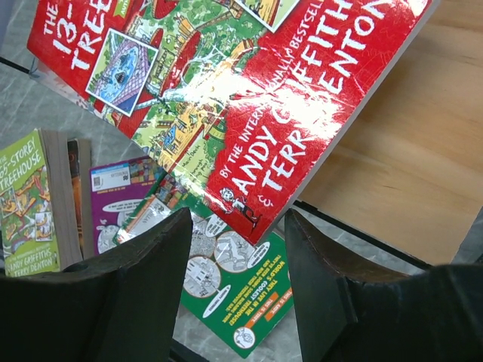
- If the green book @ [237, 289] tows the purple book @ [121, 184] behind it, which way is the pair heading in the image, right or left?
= right
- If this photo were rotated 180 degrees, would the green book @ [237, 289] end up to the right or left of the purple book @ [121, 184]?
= left
